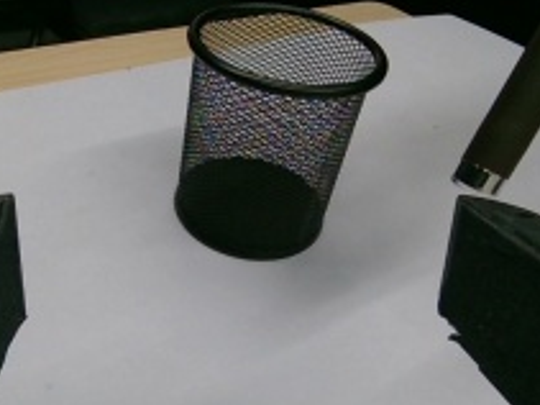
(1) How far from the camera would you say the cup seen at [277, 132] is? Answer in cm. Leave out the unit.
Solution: 24.0
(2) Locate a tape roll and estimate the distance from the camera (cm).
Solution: not found
